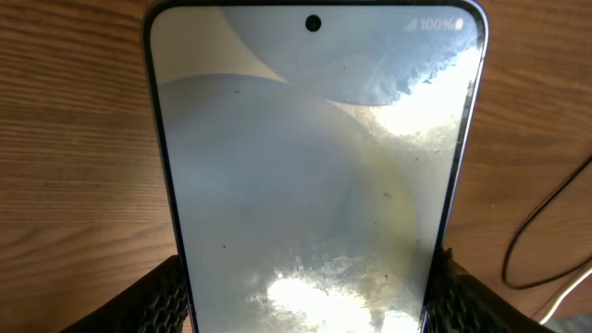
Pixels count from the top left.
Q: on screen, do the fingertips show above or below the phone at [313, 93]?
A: Below.
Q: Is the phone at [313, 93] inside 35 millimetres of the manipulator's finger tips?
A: No.
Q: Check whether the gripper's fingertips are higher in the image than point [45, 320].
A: Yes.
